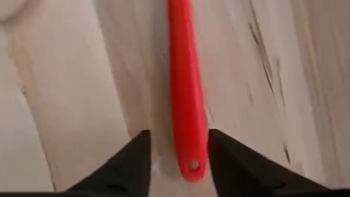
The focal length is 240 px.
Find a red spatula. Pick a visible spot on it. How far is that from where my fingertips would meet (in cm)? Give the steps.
Where the fingertips would meet: at (183, 138), depth ≈ 10.9 cm
Red spatula: at (183, 75), depth ≈ 12.5 cm
Forward = object depth - fingertip depth = 12.5 - 10.9 = 1.6 cm
Right of the fingertips ≈ 0.2 cm
Down from the fingertips ≈ -3.0 cm
Distance = √(forward² + right² + down²) = √(1.6² + 0.2² + (-3.0)²) = 3.4 cm
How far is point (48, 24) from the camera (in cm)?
13.7
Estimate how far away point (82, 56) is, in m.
0.137
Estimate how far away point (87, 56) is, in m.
0.137
